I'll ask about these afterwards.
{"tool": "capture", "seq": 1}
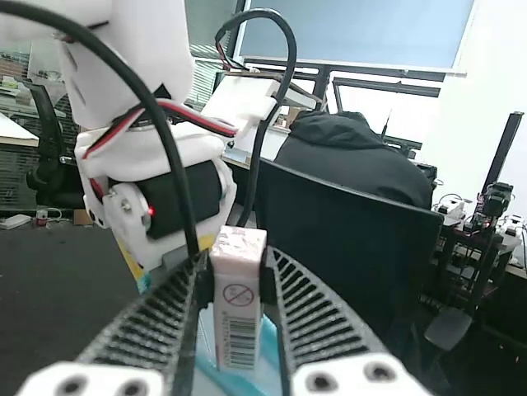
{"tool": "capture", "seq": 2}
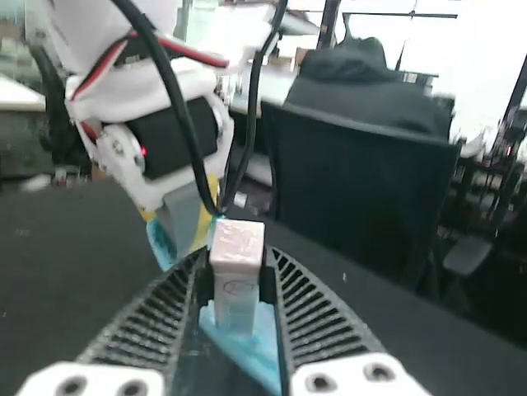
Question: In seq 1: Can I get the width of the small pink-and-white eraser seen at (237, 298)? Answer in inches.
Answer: 0.6 inches

